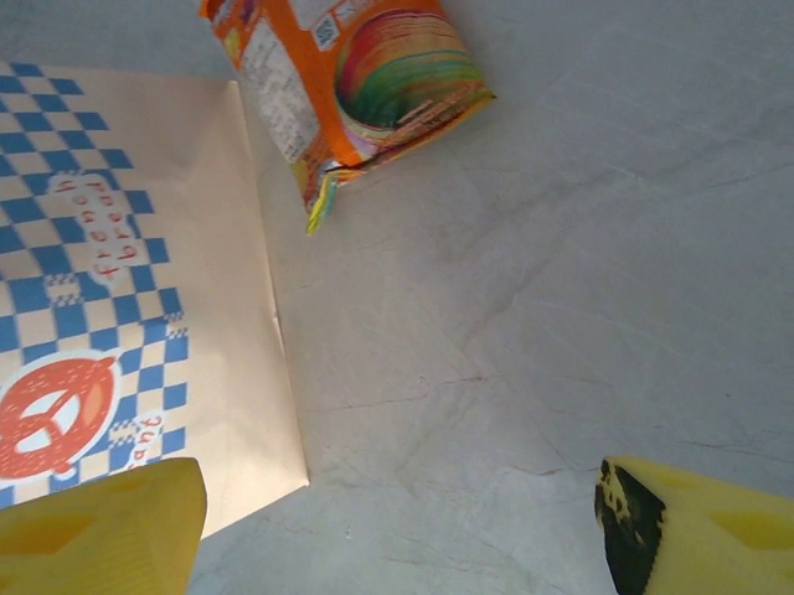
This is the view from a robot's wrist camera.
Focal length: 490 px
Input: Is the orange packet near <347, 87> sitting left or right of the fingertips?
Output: left
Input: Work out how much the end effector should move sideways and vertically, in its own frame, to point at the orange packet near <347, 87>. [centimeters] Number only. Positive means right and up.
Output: [-2, 6]
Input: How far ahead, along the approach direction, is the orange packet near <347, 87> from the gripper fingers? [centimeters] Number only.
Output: 16
